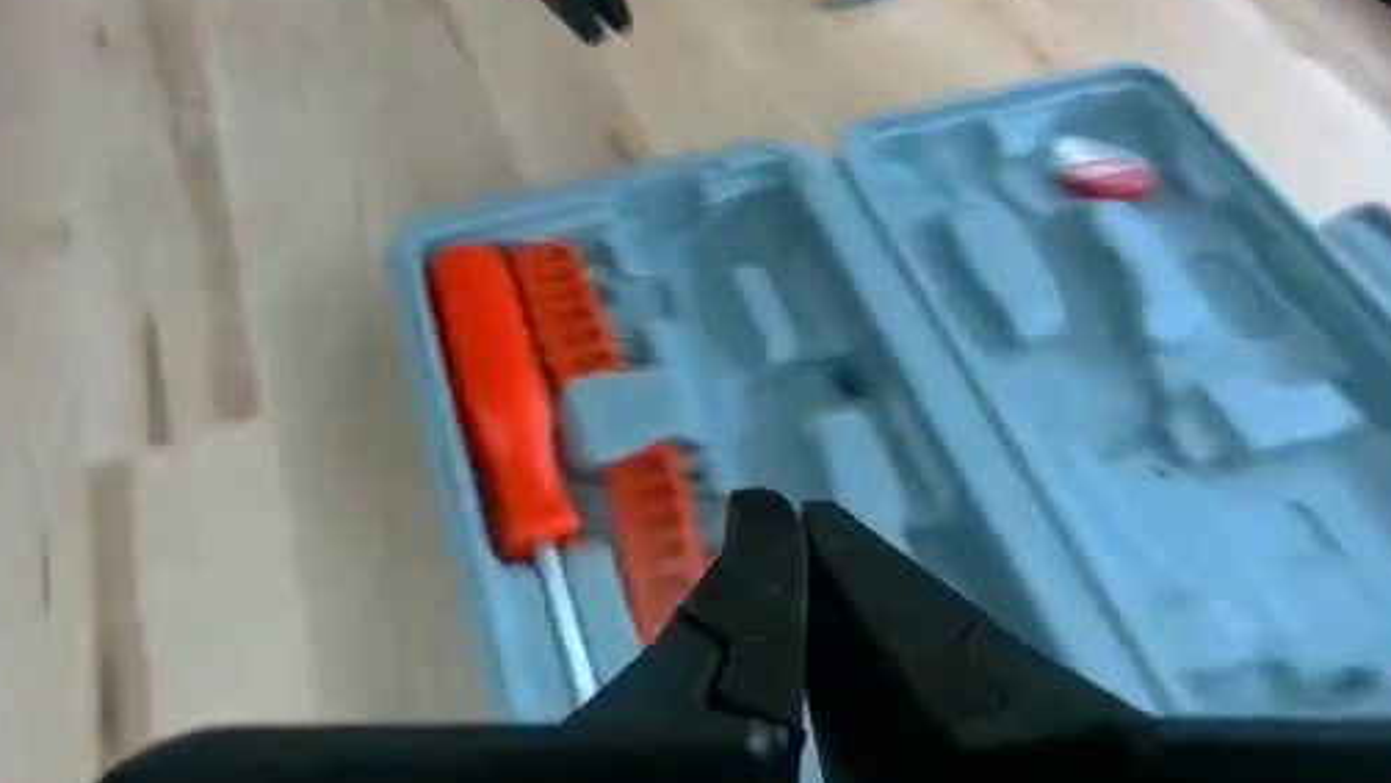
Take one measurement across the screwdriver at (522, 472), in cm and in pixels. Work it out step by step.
Real size ~ 1.8 cm
Edges: (482, 483), (557, 464)
Size in pixels = sqrt((557 - 482)**2 + (483 - 464)**2) = 77 px
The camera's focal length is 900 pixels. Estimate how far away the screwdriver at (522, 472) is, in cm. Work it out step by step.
Depth = focal length * real size / size in pixels = 900 * 1.8 / 77 = 21.0 cm
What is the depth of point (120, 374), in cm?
23.8
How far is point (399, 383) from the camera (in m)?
0.24
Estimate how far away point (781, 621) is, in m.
0.07
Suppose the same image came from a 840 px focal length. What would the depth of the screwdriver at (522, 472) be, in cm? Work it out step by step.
Depth = focal length * real size / size in pixels = 840 * 1.8 / 77 = 19.6 cm
